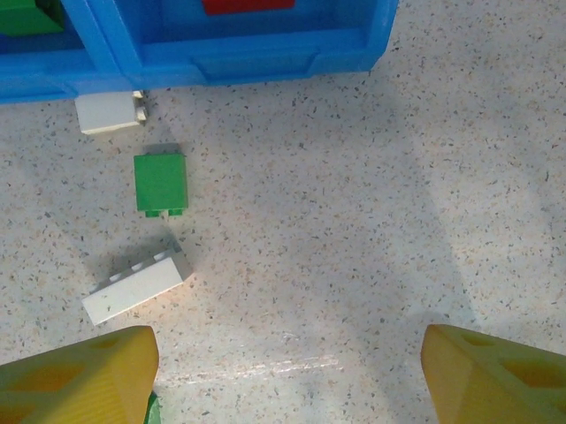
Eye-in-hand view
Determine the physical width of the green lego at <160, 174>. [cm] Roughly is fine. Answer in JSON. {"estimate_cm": 3}
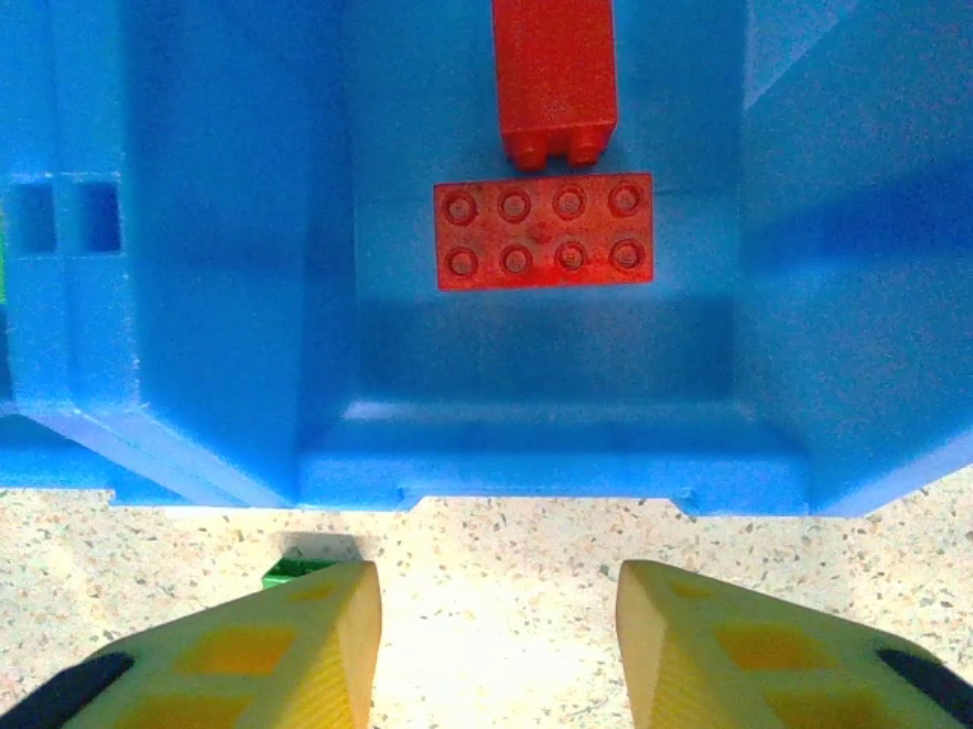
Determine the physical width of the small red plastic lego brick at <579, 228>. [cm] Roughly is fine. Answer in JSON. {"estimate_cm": 3}
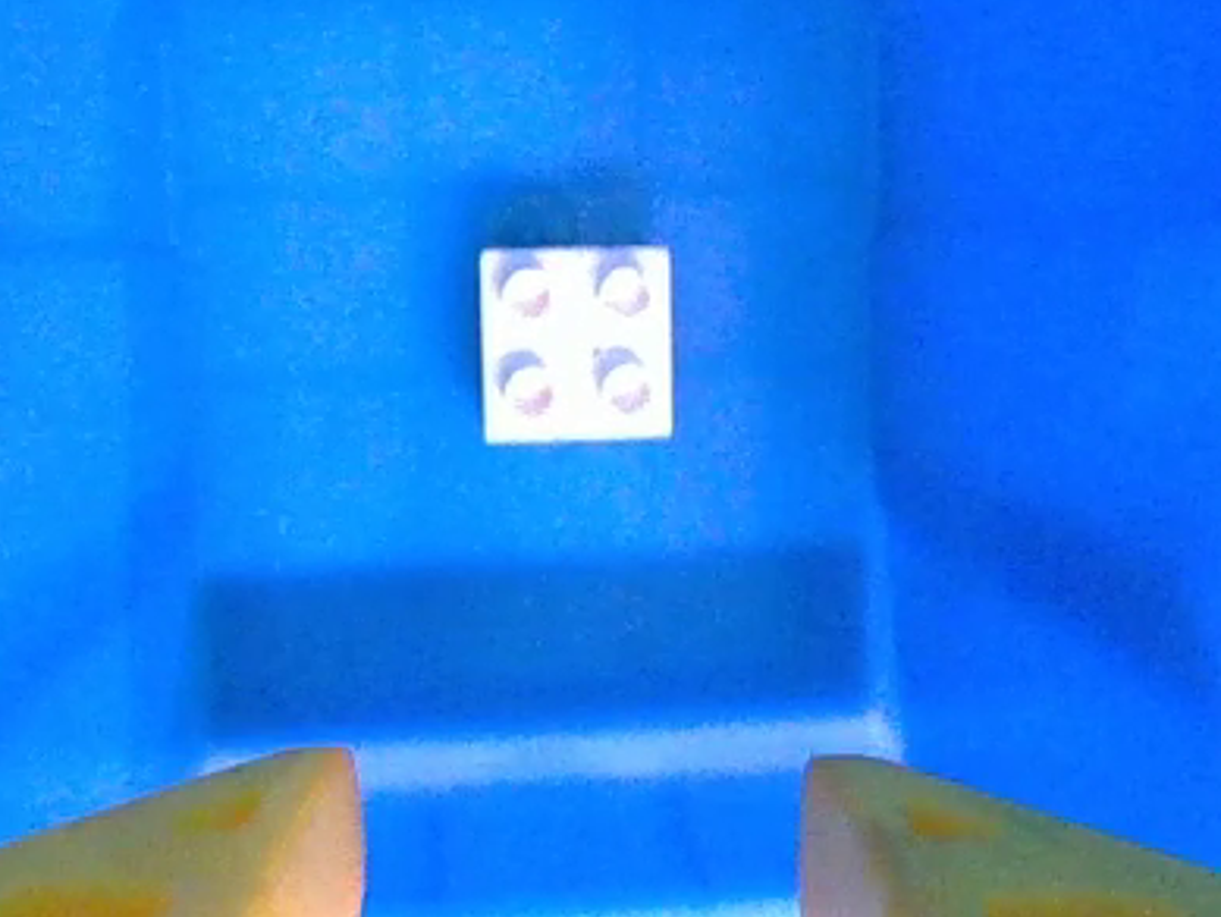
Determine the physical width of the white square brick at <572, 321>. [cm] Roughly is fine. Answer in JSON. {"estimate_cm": 3}
